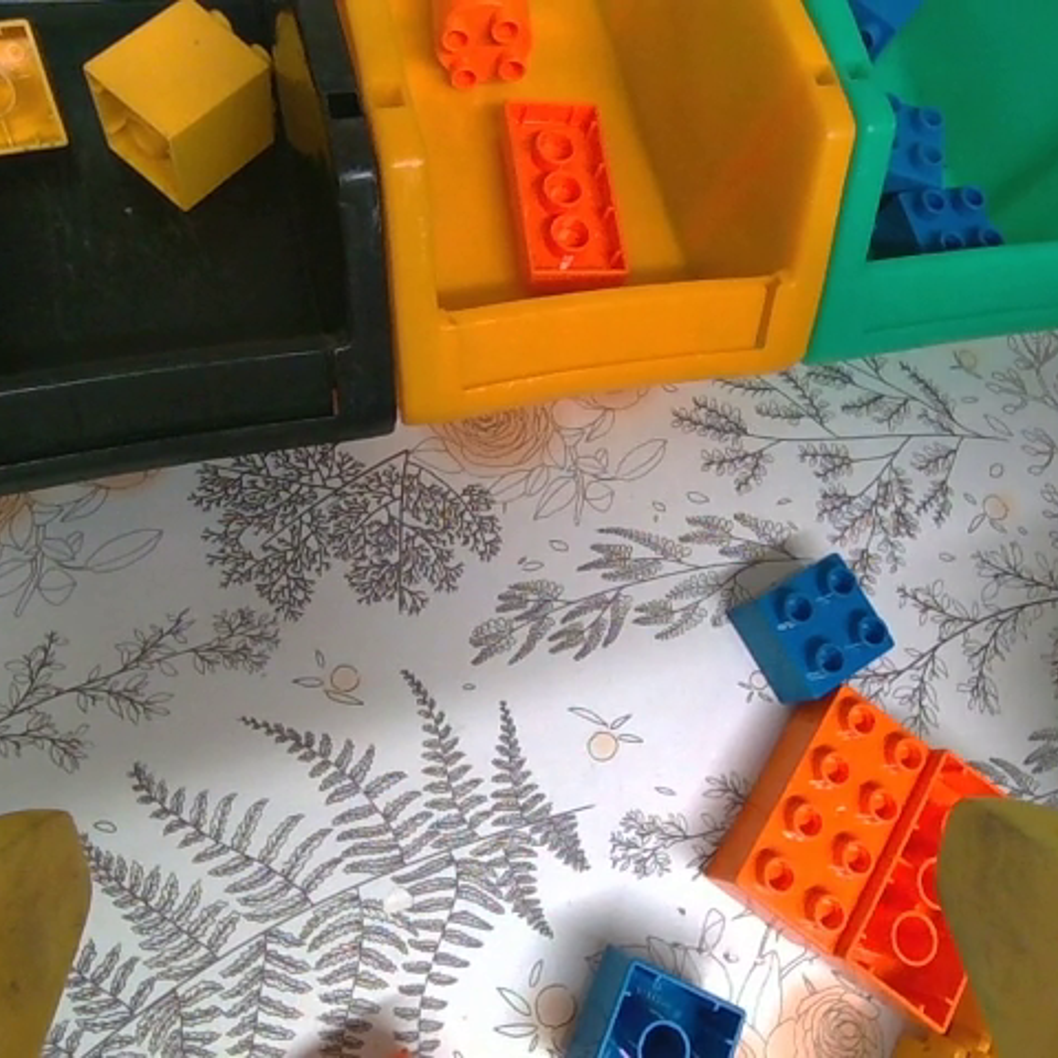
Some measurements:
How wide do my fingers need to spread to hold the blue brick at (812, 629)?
Roughly 1.4in
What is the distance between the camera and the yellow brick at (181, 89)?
Roughly 9.1in
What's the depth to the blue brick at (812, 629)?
Roughly 9.4in
